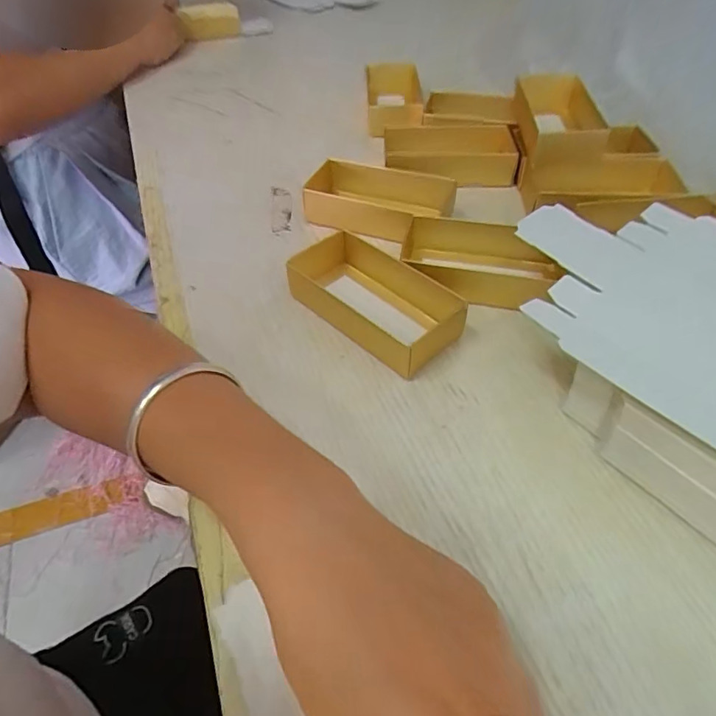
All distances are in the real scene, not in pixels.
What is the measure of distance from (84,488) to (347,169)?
0.937m

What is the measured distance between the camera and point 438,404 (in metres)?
0.304

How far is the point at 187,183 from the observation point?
0.489 meters

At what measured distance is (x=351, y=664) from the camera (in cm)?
15.4

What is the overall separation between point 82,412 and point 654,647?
276 millimetres

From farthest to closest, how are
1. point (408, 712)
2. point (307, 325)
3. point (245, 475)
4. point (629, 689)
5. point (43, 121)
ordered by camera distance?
1. point (43, 121)
2. point (307, 325)
3. point (629, 689)
4. point (245, 475)
5. point (408, 712)

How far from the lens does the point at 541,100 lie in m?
0.475

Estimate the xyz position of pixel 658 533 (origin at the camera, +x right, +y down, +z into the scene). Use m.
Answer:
(0.147, 0.086, 0.252)

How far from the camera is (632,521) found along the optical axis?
257mm

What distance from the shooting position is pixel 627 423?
0.836 feet

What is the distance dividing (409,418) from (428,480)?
0.130 ft

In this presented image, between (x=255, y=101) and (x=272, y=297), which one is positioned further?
(x=255, y=101)

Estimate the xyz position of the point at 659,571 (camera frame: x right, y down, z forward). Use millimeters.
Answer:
(139, 98, 238)

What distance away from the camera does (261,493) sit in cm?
17.8

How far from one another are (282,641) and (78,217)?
76.9cm

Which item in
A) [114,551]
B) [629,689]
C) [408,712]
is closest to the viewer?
[408,712]

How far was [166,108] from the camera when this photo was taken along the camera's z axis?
0.599 metres

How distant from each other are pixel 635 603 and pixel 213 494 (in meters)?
0.190

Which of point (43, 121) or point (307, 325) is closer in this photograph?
point (307, 325)

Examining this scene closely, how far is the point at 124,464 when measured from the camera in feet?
3.592

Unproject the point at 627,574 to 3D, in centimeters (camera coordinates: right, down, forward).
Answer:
(12.4, 10.0, 23.7)

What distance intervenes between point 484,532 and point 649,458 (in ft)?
0.291

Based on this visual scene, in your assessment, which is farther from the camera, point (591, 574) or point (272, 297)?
point (272, 297)
